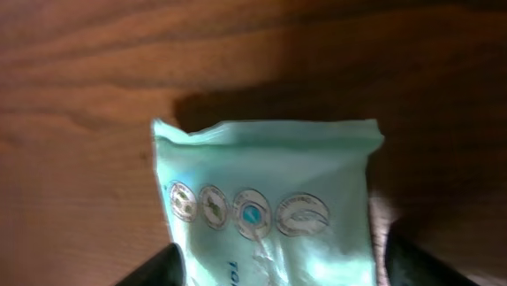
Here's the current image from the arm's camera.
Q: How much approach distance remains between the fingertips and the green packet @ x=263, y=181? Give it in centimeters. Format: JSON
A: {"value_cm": 0.6}
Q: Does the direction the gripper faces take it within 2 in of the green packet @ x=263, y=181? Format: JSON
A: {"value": true}
